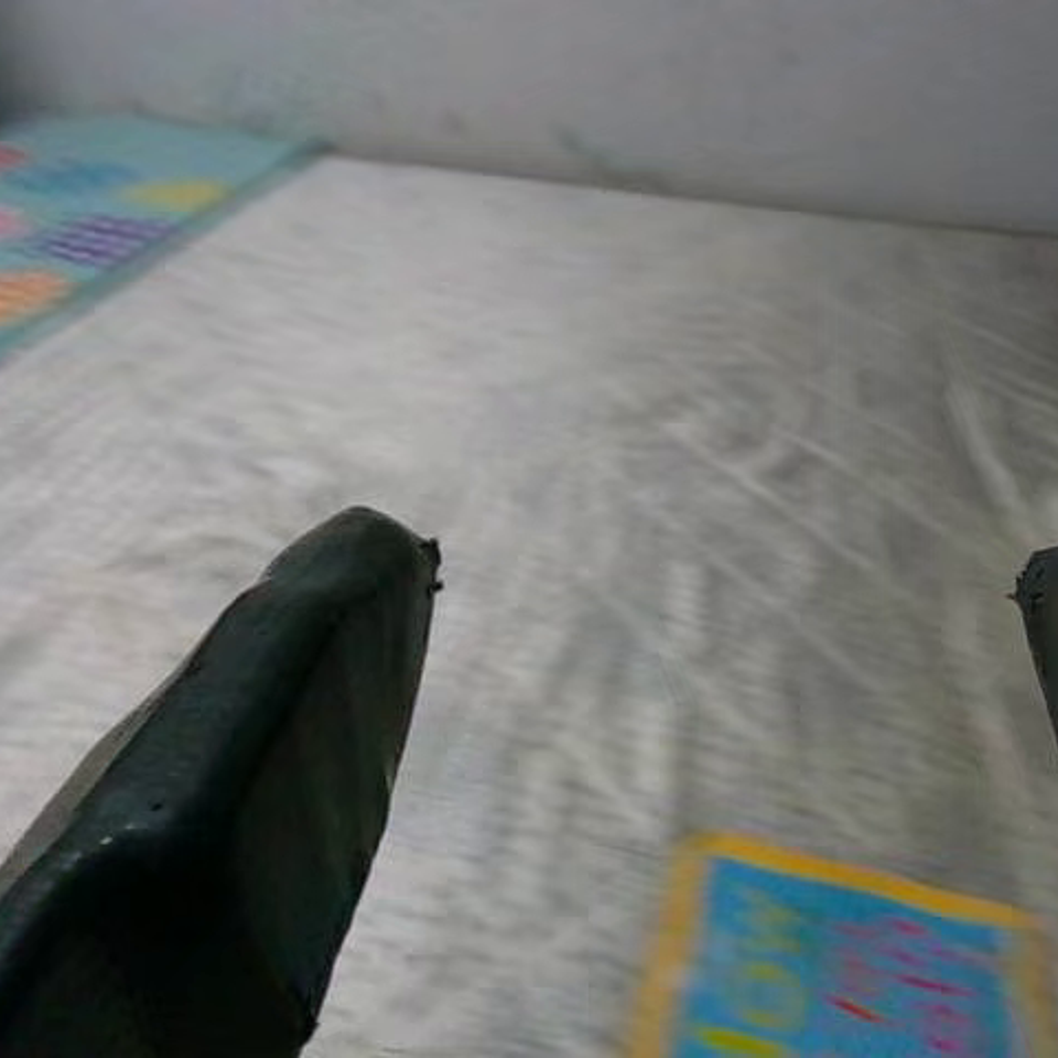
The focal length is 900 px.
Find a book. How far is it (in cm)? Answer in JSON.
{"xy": [858, 968], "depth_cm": 43.7}
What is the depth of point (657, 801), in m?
0.508
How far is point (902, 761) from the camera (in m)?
0.546
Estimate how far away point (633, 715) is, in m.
0.555
